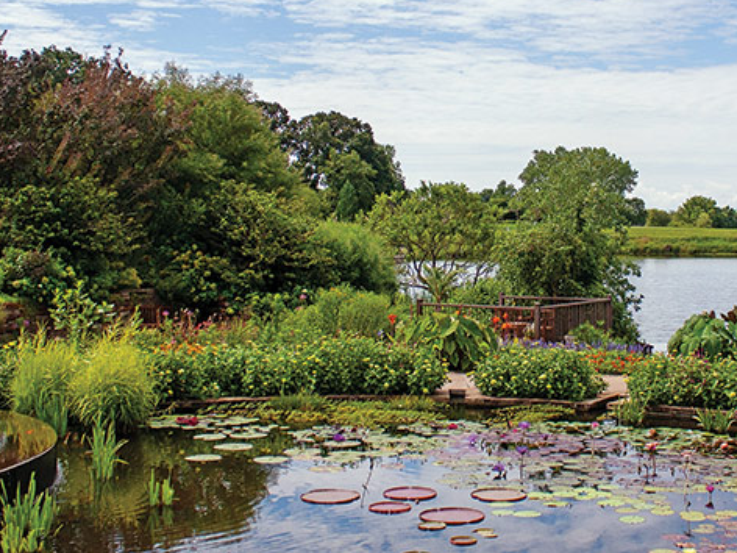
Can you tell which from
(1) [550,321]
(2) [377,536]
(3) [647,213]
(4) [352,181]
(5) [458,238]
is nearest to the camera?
(2) [377,536]

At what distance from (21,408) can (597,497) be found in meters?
4.57

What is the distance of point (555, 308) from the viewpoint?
12.7m

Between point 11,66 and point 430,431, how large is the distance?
32.1 feet

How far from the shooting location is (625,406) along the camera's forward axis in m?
7.72

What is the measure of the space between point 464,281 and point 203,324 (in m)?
7.46

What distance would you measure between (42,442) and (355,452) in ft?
6.80

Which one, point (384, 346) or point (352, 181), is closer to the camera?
point (384, 346)

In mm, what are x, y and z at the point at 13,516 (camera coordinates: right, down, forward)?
(-1790, 1209, 4919)

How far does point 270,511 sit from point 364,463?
1.17 meters

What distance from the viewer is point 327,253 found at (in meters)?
15.1

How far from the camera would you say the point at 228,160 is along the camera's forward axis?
668 inches

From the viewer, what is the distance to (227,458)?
667 centimetres

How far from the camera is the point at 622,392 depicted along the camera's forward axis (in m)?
8.65

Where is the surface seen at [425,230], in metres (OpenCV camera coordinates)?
(1.17, -0.94, 18.82)

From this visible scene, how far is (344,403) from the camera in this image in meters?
8.43

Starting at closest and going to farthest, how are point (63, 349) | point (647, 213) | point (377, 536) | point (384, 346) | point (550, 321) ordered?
point (377, 536)
point (63, 349)
point (384, 346)
point (550, 321)
point (647, 213)

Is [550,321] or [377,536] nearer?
[377,536]

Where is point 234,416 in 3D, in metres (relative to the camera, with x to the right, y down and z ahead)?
(-1.14, 1.19, 8.13)

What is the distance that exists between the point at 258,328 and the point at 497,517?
7239 millimetres

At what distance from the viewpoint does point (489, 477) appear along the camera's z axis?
5910mm

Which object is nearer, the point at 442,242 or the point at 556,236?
the point at 556,236

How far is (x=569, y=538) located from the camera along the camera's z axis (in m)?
4.76
